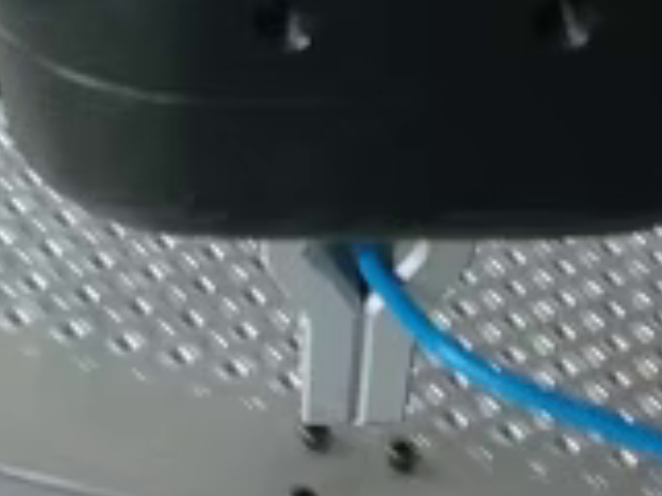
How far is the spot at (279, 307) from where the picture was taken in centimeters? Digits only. 47.6
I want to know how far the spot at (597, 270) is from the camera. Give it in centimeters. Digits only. 52.8
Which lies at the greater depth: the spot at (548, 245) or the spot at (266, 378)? spot at (548, 245)
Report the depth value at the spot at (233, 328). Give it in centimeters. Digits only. 46.2
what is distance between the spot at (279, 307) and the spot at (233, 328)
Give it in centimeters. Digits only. 2.3
